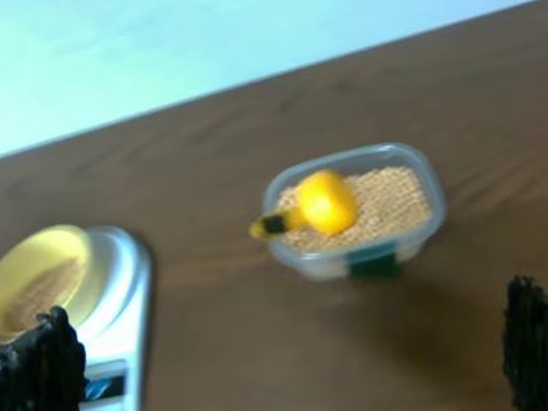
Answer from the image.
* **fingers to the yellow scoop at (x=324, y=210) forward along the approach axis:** 278 millimetres.
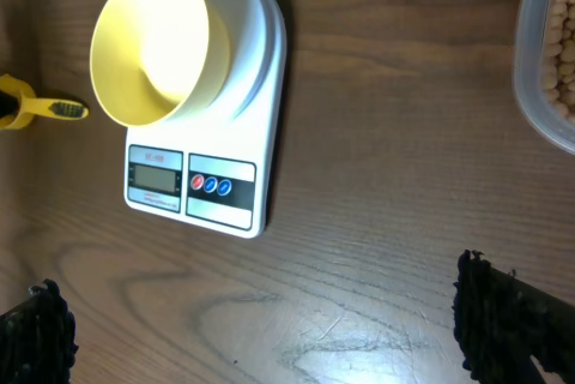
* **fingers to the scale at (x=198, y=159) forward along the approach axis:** 234 millimetres.
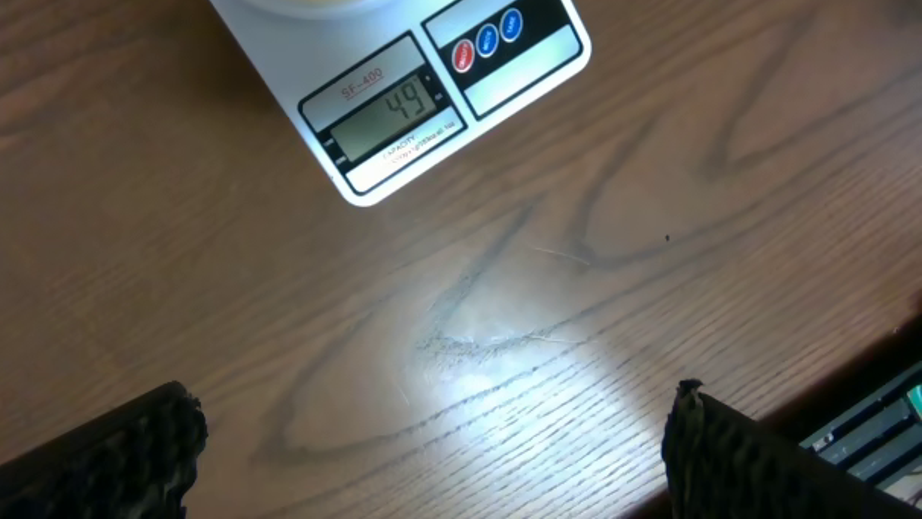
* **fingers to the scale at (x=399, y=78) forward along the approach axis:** 185 millimetres.
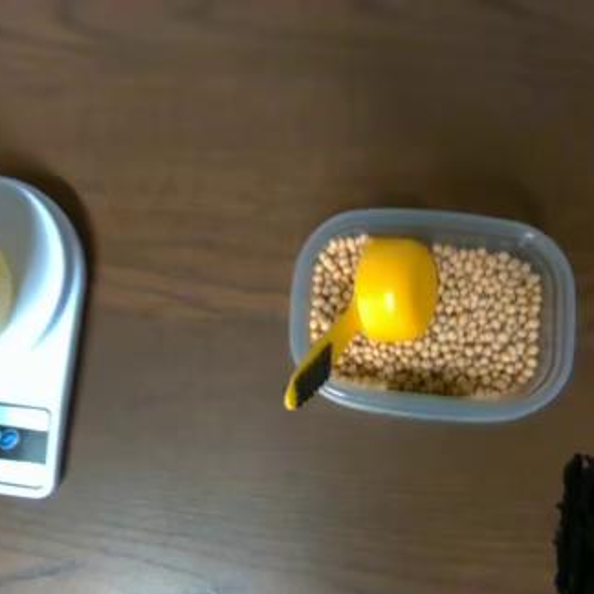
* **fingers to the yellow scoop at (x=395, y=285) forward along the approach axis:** 241 millimetres.
